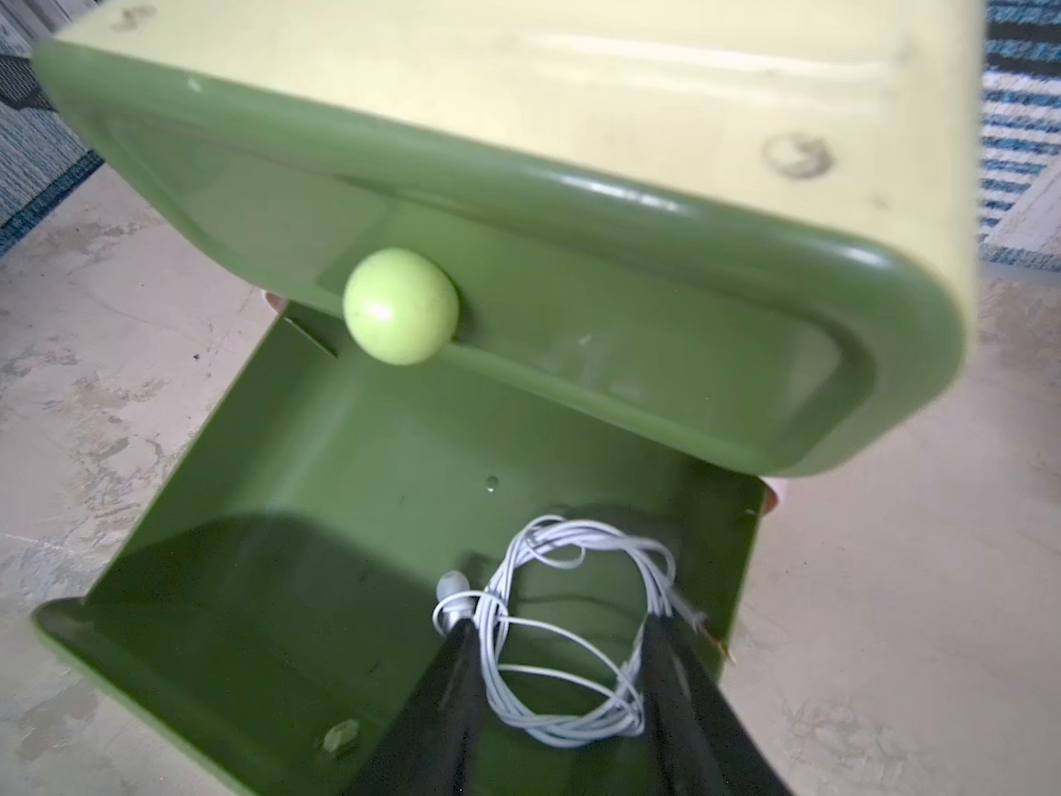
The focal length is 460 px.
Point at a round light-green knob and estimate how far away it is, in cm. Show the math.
Position in the image: (402, 297)
Edge pixels: (360, 345), (438, 267)
Size in pixels = sqrt((438 - 360)^2 + (345 - 267)^2) = 110 px
Actual size: about 2.4 cm
Distance from the camera = focal length * actual size / size in pixels = 460 * 2.4 / 110 = 10.0 cm
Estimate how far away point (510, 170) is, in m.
0.073
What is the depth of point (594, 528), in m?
0.187
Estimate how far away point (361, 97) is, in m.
0.080
